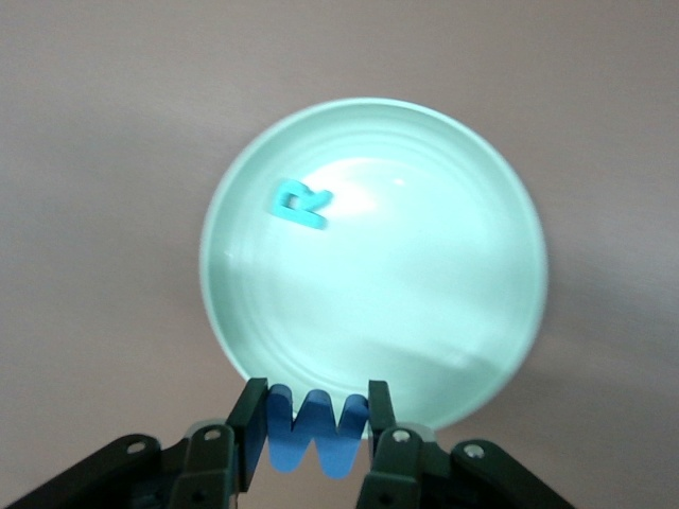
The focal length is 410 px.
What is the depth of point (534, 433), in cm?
25.7
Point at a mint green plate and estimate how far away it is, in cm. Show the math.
Location: (401, 276)
Edges: (202, 234), (546, 282)
Size in pixels = sqrt((546 - 202)^2 + (282 - 234)^2) = 347 px
True size: about 20.1 cm
Distance = focal length * true size / size in pixels = 410 * 20.1 / 347 = 23.7 cm
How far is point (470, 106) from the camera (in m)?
0.244
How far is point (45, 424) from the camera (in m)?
0.323
